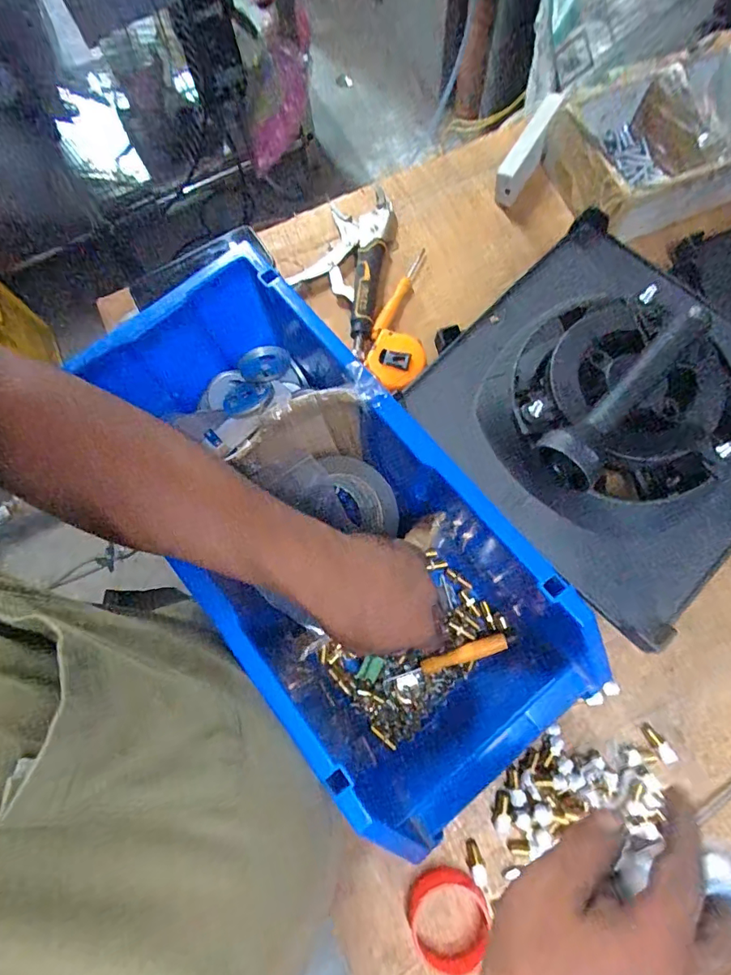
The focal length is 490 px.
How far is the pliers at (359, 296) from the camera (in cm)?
58.8
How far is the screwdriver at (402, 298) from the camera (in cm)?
57.6
